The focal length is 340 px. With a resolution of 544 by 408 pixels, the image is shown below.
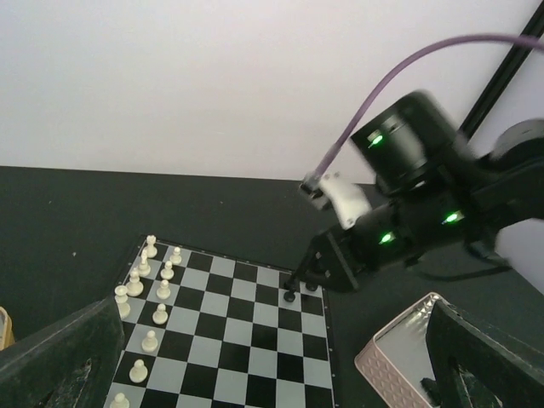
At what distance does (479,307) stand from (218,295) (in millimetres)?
462

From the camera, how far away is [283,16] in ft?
1.78

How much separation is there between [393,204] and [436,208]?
1.64 inches

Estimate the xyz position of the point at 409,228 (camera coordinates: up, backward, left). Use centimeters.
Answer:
(-2.1, -27.8, -11.5)

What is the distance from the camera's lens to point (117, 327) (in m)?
0.09

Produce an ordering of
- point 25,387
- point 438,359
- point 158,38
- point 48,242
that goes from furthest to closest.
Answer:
point 158,38, point 48,242, point 438,359, point 25,387

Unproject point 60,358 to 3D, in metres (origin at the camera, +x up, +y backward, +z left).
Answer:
(-0.033, -0.070, 0.045)

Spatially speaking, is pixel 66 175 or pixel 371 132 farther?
pixel 66 175

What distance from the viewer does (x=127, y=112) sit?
55.6 cm

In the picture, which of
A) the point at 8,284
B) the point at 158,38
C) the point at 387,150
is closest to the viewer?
the point at 387,150

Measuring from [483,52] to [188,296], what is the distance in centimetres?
79.2

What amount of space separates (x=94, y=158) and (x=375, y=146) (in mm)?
508

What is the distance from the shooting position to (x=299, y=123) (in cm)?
68.4

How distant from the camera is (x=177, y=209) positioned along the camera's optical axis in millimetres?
551

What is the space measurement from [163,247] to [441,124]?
36.6 centimetres

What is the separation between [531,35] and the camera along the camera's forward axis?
0.72m

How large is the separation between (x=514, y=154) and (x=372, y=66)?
49.9cm

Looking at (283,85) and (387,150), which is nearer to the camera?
(387,150)

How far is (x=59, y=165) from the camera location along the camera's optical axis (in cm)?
57.0

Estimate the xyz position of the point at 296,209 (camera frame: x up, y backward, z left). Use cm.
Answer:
(-1.2, -65.0, -4.8)

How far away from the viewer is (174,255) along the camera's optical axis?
436mm

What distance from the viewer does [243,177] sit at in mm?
719

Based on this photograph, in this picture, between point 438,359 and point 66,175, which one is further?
point 66,175
